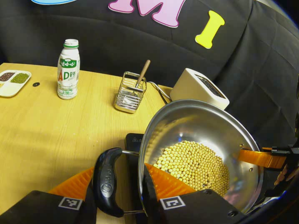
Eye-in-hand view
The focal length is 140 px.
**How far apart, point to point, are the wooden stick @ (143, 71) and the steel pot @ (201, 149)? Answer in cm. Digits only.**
32.5

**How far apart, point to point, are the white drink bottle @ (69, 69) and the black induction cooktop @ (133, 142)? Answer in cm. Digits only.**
27.2

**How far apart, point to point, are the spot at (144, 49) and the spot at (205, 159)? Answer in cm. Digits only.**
60.9

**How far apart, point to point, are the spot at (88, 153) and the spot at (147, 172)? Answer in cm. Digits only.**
20.7

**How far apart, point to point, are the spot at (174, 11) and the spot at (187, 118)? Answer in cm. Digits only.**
63.0

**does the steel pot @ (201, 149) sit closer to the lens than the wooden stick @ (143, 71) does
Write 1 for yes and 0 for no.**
1

